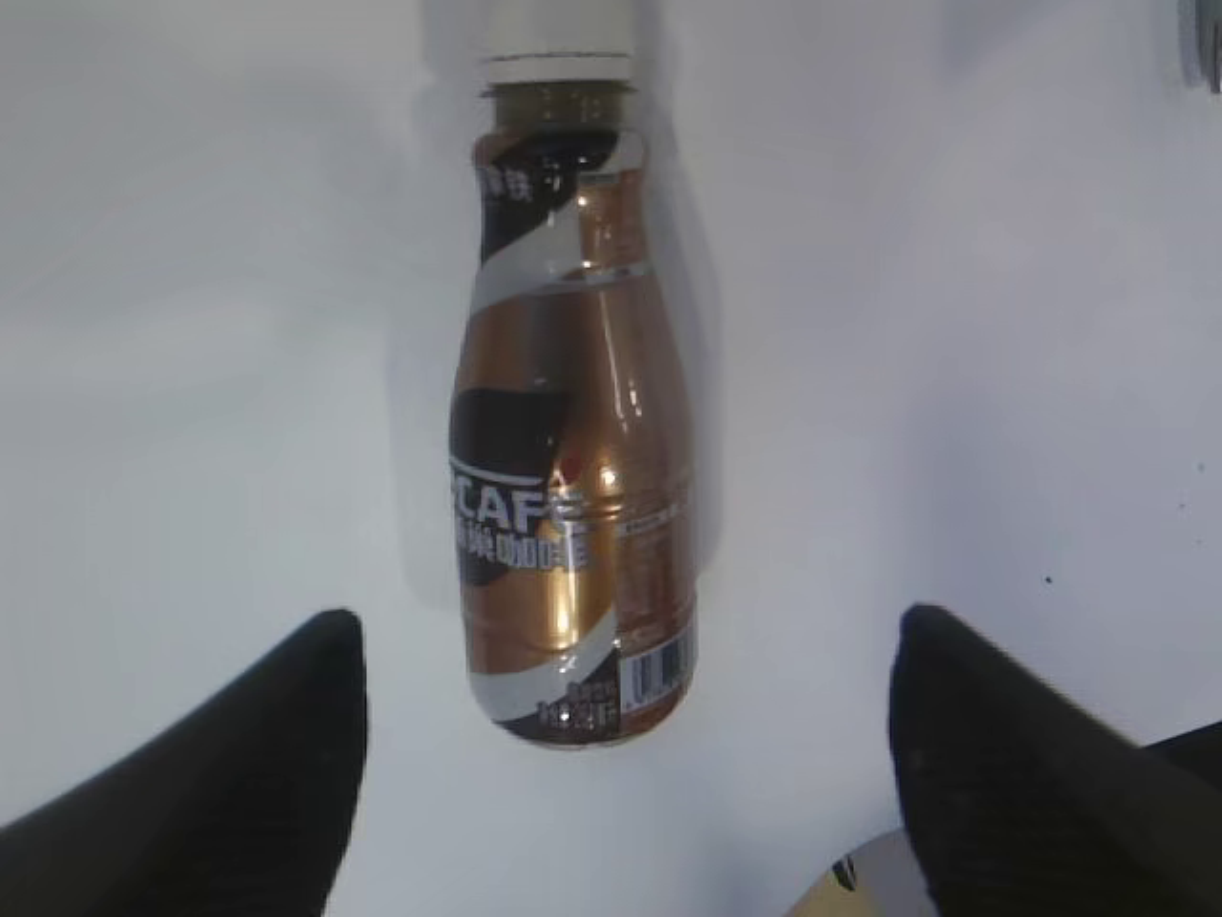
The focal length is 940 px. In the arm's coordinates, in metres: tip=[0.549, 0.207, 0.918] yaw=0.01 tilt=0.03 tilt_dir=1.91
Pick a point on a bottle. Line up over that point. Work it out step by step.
Bottle: at (569, 419)
Going straight down, the gripper lands at: (629, 451)
Gap right in the picture ≈ -0.012 m
Gap up in the picture ≈ 0.007 m
Picture right, in the arm's axes = (cos(yaw), sin(yaw)) = (cos(0.01), sin(0.01)) = (1.000, 0.010)
Picture up, in the arm's axes = (-sin(yaw), cos(yaw)) = (-0.010, 1.000)
Move = gap right × picture right + gap up × picture up = -0.012 × (1.000, 0.010) + 0.007 × (-0.010, 1.000) = (-0.012, 0.007) m
Goal = tip + move = (0.549, 0.207) + (-0.012, 0.007) = (0.537, 0.214) m
Distance to move = √((-0.012)² + 0.007²) = 0.014 m
Already lined up (within 0.02 m)? 0.014 < 0.02, so yes
